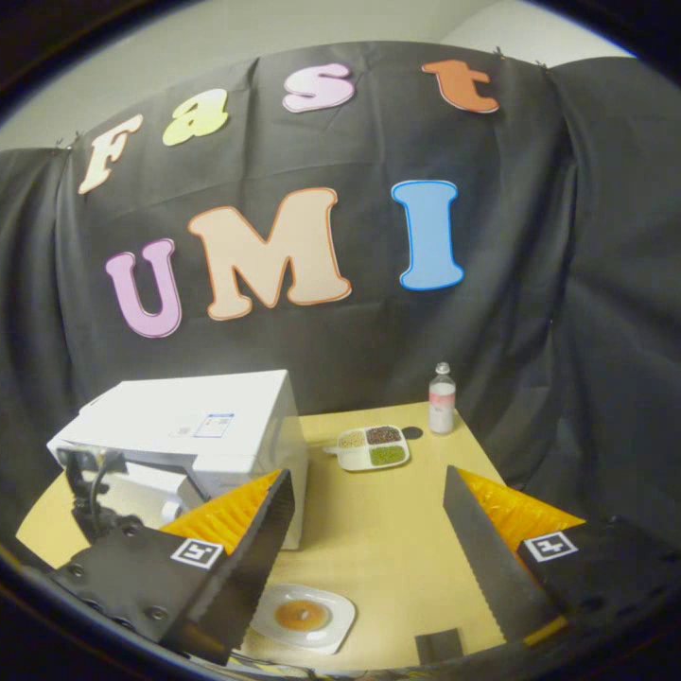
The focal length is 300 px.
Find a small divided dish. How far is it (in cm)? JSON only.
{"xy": [370, 447], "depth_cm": 65.6}
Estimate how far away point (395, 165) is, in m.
0.568
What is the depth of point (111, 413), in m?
0.406
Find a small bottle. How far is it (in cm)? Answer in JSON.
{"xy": [442, 391], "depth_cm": 64.0}
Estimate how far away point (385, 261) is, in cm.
66.4
